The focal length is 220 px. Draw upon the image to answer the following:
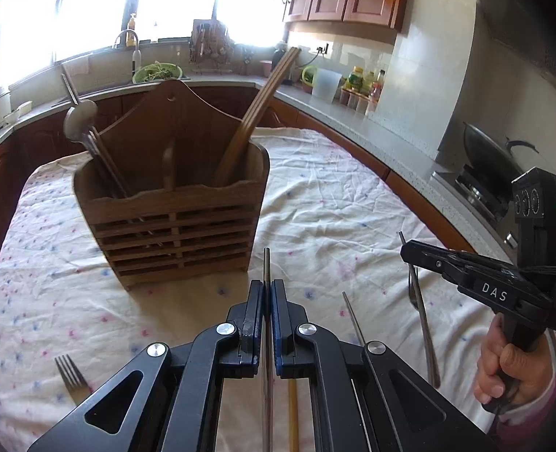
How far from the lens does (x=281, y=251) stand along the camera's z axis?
281 millimetres

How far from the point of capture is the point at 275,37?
1.43 m

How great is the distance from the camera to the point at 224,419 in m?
0.13

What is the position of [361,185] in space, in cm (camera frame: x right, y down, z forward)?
(18.0, -8.8, 45.7)

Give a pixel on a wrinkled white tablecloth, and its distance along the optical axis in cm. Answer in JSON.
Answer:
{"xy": [348, 209], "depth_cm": 37.9}

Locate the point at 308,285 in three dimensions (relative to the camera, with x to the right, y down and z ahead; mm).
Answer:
(36, 68, 251)

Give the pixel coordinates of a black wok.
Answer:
(493,150)

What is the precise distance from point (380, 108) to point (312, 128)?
36.3 centimetres

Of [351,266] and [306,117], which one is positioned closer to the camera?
[351,266]

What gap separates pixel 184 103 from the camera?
0.519 feet

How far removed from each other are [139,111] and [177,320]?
193mm

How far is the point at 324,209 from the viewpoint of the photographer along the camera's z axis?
0.36 meters

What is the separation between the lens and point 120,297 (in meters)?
0.18

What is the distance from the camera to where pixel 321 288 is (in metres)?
0.25

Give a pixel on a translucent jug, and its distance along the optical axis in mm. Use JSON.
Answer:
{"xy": [326, 85], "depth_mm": 898}

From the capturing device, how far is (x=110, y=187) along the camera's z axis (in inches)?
5.94

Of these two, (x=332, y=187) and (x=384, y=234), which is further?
(x=332, y=187)

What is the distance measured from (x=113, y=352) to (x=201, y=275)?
128 mm

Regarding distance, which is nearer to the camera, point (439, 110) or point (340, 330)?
point (340, 330)

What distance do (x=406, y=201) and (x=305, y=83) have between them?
2.525ft

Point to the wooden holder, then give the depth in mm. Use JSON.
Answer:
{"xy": [173, 223], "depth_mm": 162}
